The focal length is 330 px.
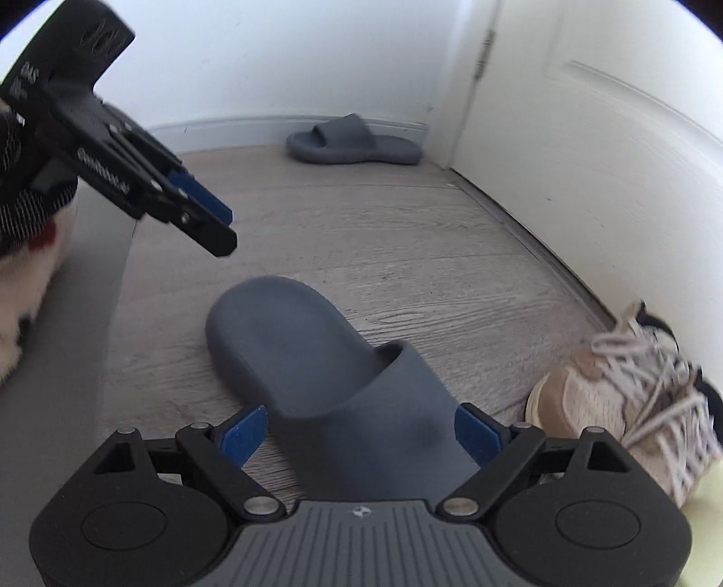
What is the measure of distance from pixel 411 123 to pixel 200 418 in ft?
2.22

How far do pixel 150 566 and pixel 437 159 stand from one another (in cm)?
72.9

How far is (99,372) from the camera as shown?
0.21 meters

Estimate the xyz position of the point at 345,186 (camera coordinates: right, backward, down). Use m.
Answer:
(-0.025, -0.476, -0.213)

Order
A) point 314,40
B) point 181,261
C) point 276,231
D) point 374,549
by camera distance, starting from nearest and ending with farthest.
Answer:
point 374,549
point 181,261
point 276,231
point 314,40

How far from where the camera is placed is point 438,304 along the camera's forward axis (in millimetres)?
338

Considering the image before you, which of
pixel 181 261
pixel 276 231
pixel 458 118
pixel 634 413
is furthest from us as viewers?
pixel 458 118

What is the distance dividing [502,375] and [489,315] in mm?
77

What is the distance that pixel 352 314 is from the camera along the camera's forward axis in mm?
305

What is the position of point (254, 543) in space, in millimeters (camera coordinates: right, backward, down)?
(-17, -45, 35)

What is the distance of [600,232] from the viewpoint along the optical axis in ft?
1.17

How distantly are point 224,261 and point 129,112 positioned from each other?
41.8cm

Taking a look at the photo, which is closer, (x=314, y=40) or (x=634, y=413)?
(x=634, y=413)

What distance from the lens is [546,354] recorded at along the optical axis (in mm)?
322

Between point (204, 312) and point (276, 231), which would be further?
point (276, 231)

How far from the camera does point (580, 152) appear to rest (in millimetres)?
349

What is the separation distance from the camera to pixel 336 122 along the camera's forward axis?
504mm

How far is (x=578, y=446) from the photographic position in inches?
2.80

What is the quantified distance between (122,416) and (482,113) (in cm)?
66.1

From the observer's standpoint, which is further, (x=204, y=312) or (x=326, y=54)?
(x=326, y=54)

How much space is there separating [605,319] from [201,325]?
1.573 feet

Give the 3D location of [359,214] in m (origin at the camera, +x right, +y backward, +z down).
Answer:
(-0.004, -0.428, -0.150)

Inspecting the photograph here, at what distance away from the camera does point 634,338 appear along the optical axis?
0.762ft
